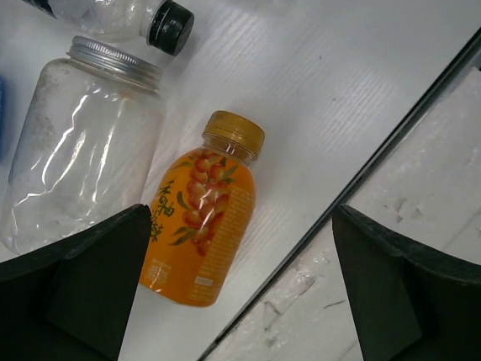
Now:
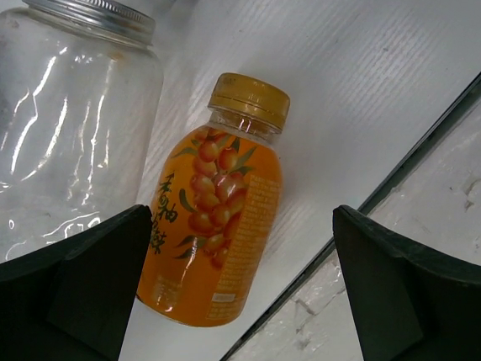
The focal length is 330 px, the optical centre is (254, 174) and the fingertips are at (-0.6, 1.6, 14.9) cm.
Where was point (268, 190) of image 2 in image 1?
[245, 199]
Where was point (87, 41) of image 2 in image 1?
[112, 84]
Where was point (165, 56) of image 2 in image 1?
[166, 97]
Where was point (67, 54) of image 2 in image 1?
[96, 94]
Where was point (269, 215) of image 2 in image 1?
[244, 219]
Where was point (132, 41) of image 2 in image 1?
[145, 86]
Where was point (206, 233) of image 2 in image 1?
[195, 226]
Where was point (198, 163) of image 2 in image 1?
[194, 173]
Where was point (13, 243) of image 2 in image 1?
[36, 241]
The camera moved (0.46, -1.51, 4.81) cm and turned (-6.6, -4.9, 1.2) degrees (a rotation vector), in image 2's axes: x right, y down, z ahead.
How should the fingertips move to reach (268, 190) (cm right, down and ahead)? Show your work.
In image 1: (245, 199)
Lens distortion: small
With the camera's turn undone = (245, 199) rotated by (6.6, 4.9, -1.2) degrees = (273, 161)
Parallax in y = 161 - 190 = -29 px
Pixels from centre = 161 - 174 = -13 px
Depth = (focal length * move down - pixels from centre * move ahead) / parallax = (330 * (-1.51) - (-13) * 4.81) / (-29) = (-498.3 - (-62.53)) / (-29) = -435.77 / (-29) = 15.0 cm
Right of the camera = (x - centre x) * depth / focal length = (268 - 254) * 15.0 / 330 = 0.6 cm
Down from the camera = (y - centre y) * depth / focal length = (190 - 174) * 15.0 / 330 = 0.7 cm
Offset = (right, down, depth) - fingertips = (0.6, 0.7, 15.0) - (-0.6, 1.6, 14.9) = (1.2, -0.9, 0.1) cm
Would closing now pinch that exact spot? maybe
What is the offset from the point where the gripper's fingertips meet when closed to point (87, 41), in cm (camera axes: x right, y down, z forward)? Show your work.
In image 1: (112, 84)
Lens distortion: small
With the camera's turn undone = (112, 84) rotated by (6.6, 4.9, -1.2) degrees = (137, 48)
Parallax in x = 137 - 87 = 50 px
Pixels from centre = 137 - 254 = -117 px
Depth = (focal length * move right - pixels from centre * move ahead) / parallax = (330 * 0.46 - (-117) * 4.81) / 50 = (151.8 - (-562.77)) / 50 = 714.57 / 50 = 14.3 cm
Right of the camera = (x - centre x) * depth / focal length = (87 - 254) * 14.3 / 330 = -7.2 cm
Down from the camera = (y - centre y) * depth / focal length = (41 - 174) * 14.3 / 330 = -5.8 cm
Offset = (right, down, depth) - fingertips = (-7.2, -5.8, 14.3) - (-0.6, 1.6, 14.9) = (-6.6, -7.4, -0.6) cm
Would closing now pinch that exact spot? no
